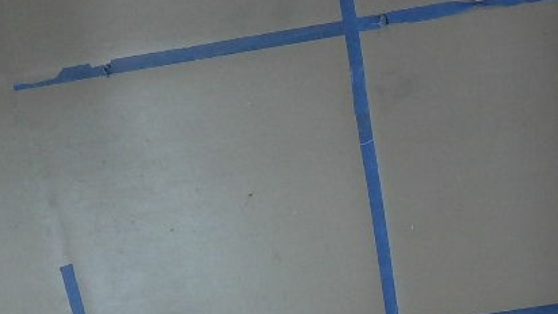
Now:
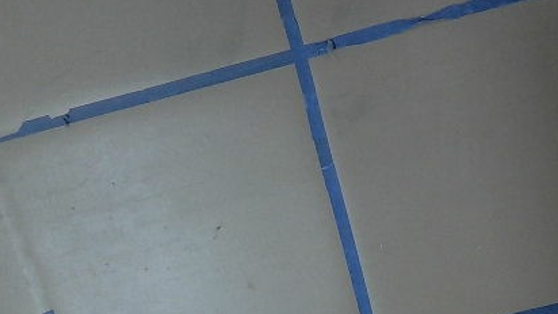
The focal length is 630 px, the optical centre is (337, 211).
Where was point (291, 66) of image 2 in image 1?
[342, 38]
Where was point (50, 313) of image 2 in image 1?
[69, 267]
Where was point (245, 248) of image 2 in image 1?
[275, 218]
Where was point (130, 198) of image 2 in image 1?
[164, 156]
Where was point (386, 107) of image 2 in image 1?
[432, 88]
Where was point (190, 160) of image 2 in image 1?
[229, 123]
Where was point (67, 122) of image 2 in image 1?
[107, 73]
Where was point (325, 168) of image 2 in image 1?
[364, 144]
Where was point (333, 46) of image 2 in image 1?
[386, 22]
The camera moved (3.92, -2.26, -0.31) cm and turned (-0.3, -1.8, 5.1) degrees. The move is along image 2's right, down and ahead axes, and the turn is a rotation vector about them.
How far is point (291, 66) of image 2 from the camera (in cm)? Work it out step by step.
Same point in image 1: (342, 38)
Lens distortion: small
Corrected for the turn = (342, 38) rotated by (0.3, 1.8, -5.1) degrees = (346, 34)
Shift in x = 346 - 291 = 55 px
Pixels from centre = 346 - 337 = 9 px
Depth = (focal length * move right - pixels from centre * move ahead) / shift = (630 * 3.92 - 9 * (-0.31)) / 55 = (2469.6 - (-2.79)) / 55 = 2472.39 / 55 = 45.0 cm
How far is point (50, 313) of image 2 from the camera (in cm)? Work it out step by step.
Same point in image 1: (69, 267)
Lens distortion: small
Corrected for the turn = (69, 267) rotated by (0.3, 1.8, -5.1) degrees = (98, 285)
Shift in x = 98 - 50 = 48 px
Pixels from centre = 98 - 337 = -239 px
Depth = (focal length * move right - pixels from centre * move ahead) / shift = (630 * 3.92 - (-239) * (-0.31)) / 48 = (2469.6 - 74.09) / 48 = 2395.51 / 48 = 49.9 cm
